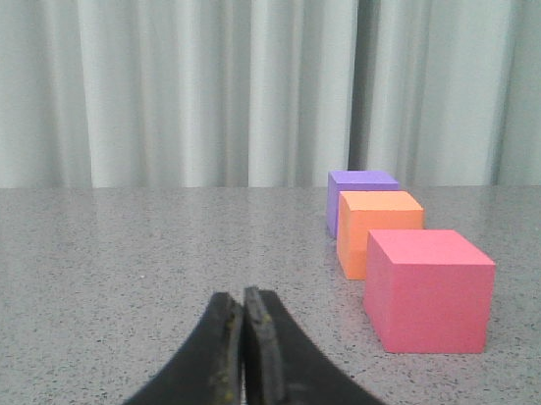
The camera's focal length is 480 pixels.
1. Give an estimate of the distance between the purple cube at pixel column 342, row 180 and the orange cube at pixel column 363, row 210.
approximately 11 cm
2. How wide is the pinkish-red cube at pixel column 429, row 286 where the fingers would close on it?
approximately 8 cm
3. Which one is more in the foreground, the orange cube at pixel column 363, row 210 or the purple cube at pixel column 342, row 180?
the orange cube
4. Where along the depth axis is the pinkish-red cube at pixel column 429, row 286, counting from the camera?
approximately 29 cm
